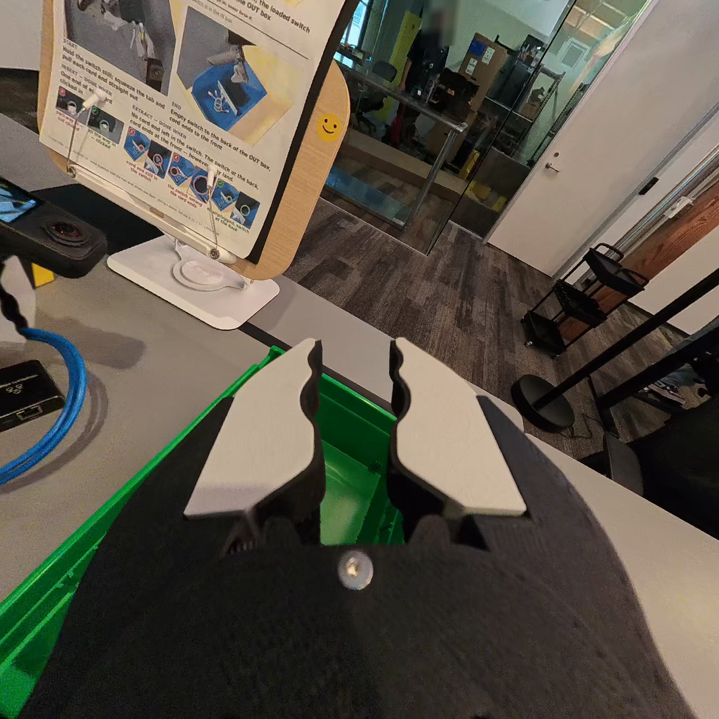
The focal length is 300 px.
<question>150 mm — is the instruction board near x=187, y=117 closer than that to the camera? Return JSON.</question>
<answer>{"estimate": false}</answer>
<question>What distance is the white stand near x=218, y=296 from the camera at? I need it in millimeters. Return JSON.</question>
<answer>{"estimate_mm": 498}</answer>
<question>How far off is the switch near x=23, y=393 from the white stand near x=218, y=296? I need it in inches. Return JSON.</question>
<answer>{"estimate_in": 10.3}</answer>
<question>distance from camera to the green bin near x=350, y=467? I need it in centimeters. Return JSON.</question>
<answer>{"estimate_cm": 39.6}</answer>
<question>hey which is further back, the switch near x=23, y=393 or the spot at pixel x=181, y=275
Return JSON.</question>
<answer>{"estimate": "spot at pixel x=181, y=275"}</answer>
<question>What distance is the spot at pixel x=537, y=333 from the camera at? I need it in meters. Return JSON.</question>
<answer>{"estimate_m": 2.279}</answer>
